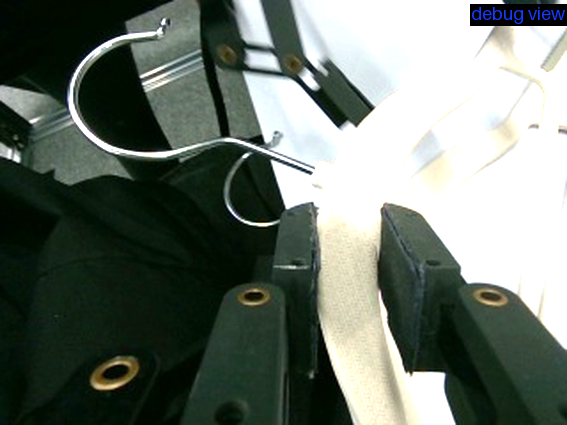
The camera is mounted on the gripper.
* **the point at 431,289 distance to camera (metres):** 0.07
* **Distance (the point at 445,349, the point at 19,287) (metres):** 0.20
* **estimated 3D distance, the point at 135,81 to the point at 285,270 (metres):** 0.40
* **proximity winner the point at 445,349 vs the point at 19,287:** point at 445,349
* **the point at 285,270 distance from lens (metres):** 0.07
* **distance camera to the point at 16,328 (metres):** 0.19
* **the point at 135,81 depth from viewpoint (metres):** 0.41
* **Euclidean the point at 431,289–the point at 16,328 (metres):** 0.20
